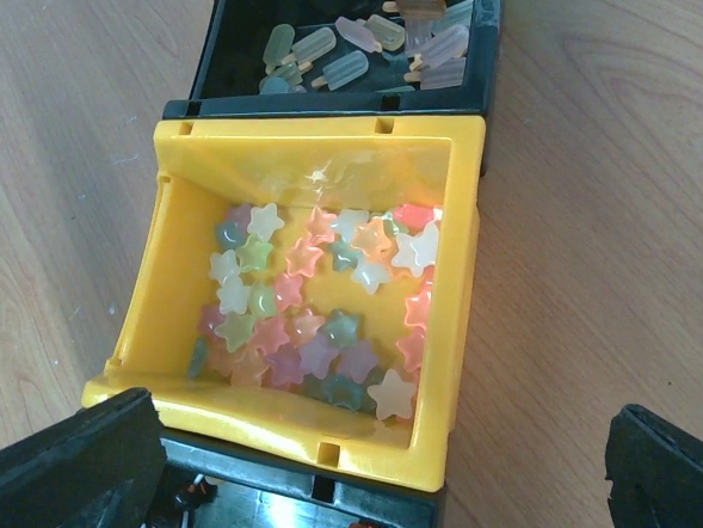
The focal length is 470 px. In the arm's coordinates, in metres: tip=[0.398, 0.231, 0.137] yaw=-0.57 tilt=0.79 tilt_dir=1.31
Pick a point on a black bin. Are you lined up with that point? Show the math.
Black bin: pixel (253, 1)
Going straight down, the gripper lands at: (435, 417)
Gap right in the image ≈ -0.113 m
Gap up in the image ≈ 0.229 m
Image right, in the arm's axes = (cos(yaw), sin(yaw)) = (cos(-0.57), sin(-0.57)) = (0.842, -0.540)
Image up, in the arm's axes = (-sin(yaw), cos(yaw)) = (0.540, 0.842)
Move = gap right · image right + gap up · image up = -0.113 · (0.842, -0.540) + 0.229 · (0.540, 0.842) = (0.029, 0.254) m
Target = tip + move = (0.398, 0.231) + (0.029, 0.254) = (0.427, 0.485) m
Length of the move = √(0.029² + 0.254²) = 0.256 m
Lined up (within 0.02 m)? 0.256 ≥ 0.02, so no
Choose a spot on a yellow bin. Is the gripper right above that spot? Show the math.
Yellow bin: pixel (375, 164)
Going straight down, the gripper lands at: (435, 417)
Gap right in the image ≈ -0.025 m
Gap up in the image ≈ 0.094 m
Image right, in the arm's axes = (cos(yaw), sin(yaw)) = (cos(-0.57), sin(-0.57)) = (0.842, -0.540)
Image up, in the arm's axes = (-sin(yaw), cos(yaw)) = (0.540, 0.842)
Move = gap right · image right + gap up · image up = -0.025 · (0.842, -0.540) + 0.094 · (0.540, 0.842) = (0.030, 0.093) m
Target = tip + move = (0.398, 0.231) + (0.030, 0.093) = (0.428, 0.324) m
Length of the move = √(0.030² + 0.093²) = 0.098 m
Lined up (within 0.02 m)? 0.098 ≥ 0.02, so no
